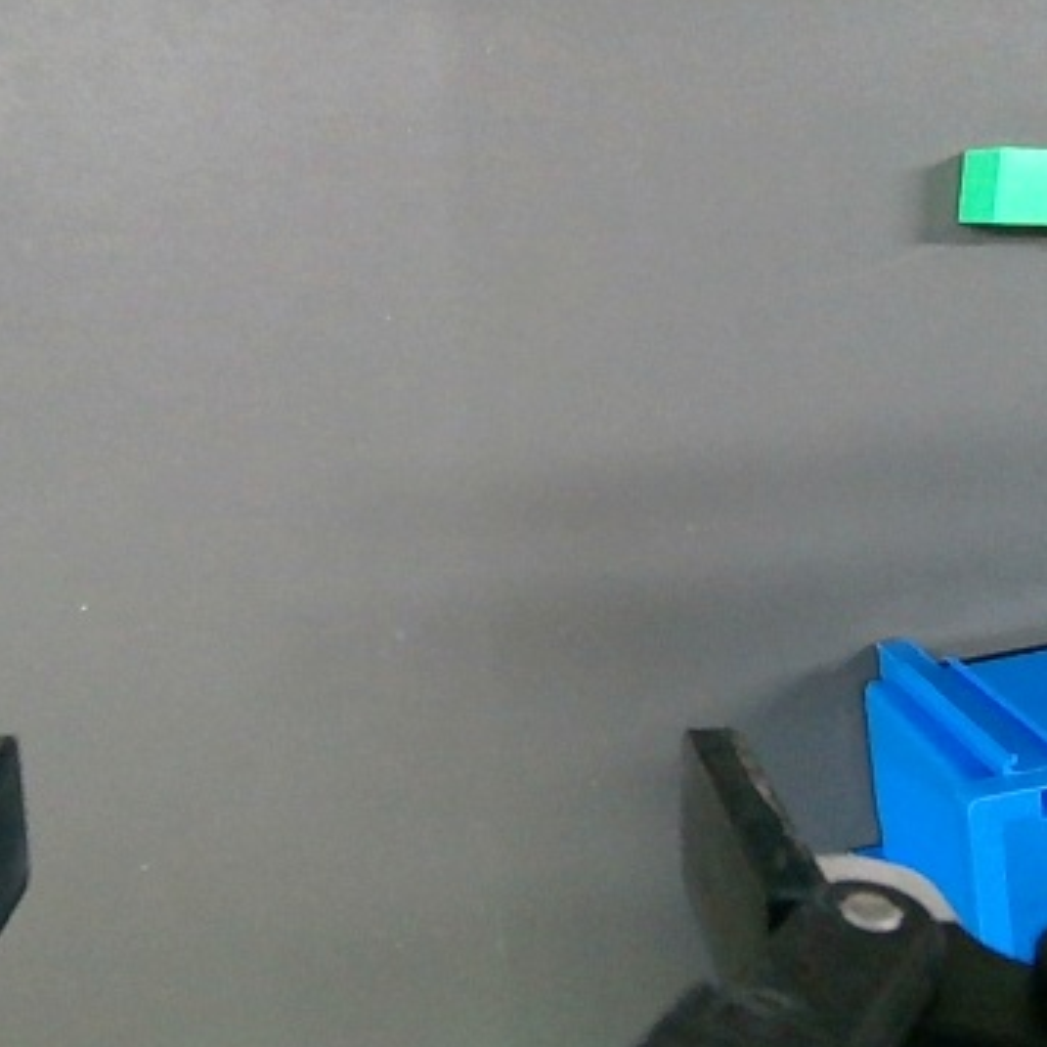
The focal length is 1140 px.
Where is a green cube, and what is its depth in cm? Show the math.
Location: (1010, 183)
Edges: (1016, 148), (1016, 224)
Size in pixels = 224 - 148 = 76 px
Actual size ~ 3.5 cm
Distance = focal length * actual size / size in pixels = 1140 * 3.5 / 76 = 52.5 cm
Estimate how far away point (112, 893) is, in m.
0.595
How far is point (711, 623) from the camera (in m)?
0.584
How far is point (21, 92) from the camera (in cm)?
53.1
